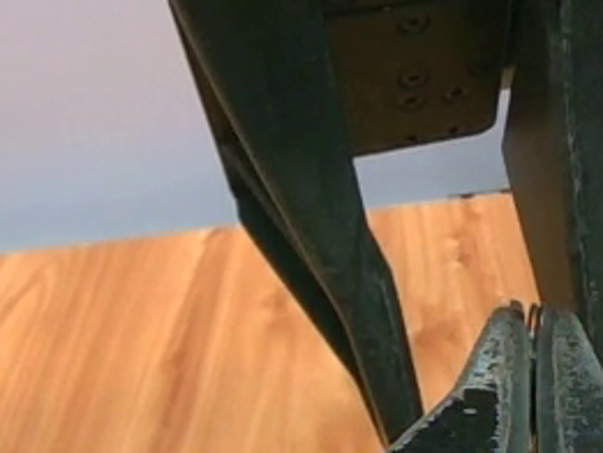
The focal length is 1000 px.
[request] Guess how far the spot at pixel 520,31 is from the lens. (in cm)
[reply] 18.6 cm
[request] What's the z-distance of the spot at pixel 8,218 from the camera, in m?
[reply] 0.836 m
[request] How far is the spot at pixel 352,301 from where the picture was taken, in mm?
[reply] 175 mm
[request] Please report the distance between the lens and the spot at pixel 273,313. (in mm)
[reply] 641 mm
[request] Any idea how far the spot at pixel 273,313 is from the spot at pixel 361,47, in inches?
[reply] 18.2 in
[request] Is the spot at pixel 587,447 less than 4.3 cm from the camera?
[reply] no
